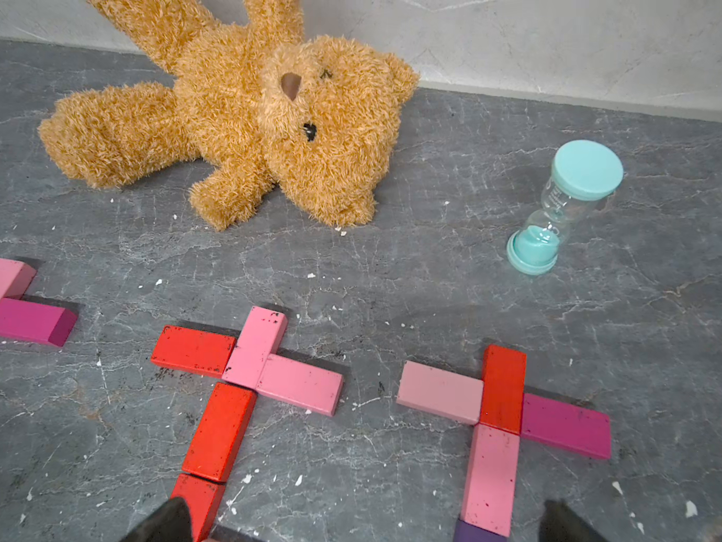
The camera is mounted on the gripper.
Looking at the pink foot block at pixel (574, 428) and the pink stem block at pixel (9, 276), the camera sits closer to the pink foot block.
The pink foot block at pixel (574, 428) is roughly 3 cm across.
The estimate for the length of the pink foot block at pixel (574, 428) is 6 cm.
